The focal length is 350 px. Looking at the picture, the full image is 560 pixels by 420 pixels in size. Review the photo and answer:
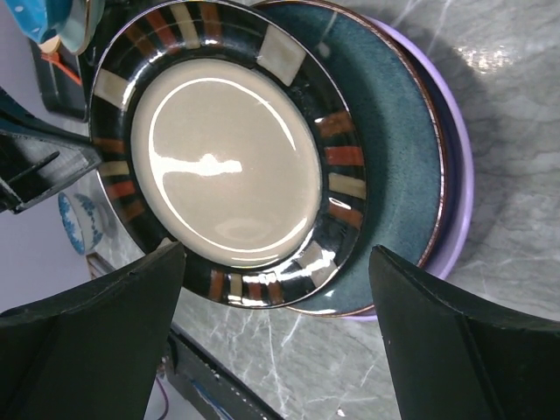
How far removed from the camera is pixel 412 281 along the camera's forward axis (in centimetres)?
9.8

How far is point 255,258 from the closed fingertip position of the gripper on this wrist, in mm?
123

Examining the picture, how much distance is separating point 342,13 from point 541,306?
186mm

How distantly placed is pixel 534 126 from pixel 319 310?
0.170 m

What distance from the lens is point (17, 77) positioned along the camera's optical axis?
0.630 meters

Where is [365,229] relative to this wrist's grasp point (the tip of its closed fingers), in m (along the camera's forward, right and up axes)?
(0.071, 0.056, 0.005)

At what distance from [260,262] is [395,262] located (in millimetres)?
166

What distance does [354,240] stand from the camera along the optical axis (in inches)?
8.26

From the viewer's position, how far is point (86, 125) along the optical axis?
1.938ft

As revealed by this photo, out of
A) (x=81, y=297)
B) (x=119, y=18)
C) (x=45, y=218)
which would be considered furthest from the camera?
(x=45, y=218)

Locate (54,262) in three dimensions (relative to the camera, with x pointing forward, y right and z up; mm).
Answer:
(757, -516, -120)

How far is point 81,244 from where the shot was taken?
2.032 ft

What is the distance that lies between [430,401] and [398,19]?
190 mm

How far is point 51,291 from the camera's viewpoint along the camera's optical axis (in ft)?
2.524

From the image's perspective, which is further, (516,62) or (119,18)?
(119,18)

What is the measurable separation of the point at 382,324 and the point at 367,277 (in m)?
0.102

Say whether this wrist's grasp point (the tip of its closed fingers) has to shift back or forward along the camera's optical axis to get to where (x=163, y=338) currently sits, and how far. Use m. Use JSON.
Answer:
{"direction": "back", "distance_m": 0.026}

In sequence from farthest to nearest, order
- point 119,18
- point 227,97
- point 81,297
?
point 119,18 → point 227,97 → point 81,297

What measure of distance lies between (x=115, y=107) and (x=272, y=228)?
15.1 cm

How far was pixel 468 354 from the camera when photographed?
6.5 cm

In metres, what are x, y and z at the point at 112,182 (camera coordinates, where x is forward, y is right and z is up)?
(0.284, -0.145, 0.021)

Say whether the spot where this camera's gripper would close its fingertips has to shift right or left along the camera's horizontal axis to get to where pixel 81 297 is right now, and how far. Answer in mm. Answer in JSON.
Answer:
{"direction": "left", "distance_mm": 46}

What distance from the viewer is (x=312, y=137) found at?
21.3 centimetres

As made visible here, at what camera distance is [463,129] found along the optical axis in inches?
6.28

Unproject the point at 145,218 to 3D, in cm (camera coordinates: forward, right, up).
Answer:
(29.9, -12.3, -0.9)

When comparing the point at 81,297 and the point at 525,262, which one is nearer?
the point at 81,297
